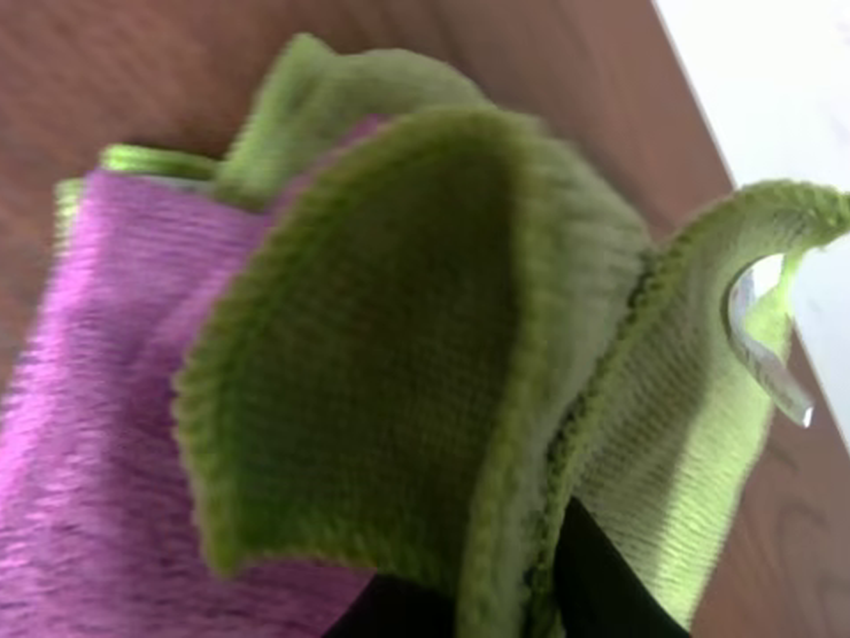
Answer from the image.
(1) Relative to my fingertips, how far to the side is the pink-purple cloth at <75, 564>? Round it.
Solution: Left 9 cm
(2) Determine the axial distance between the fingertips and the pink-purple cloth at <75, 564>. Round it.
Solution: 2 cm
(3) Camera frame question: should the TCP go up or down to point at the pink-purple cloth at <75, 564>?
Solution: Down
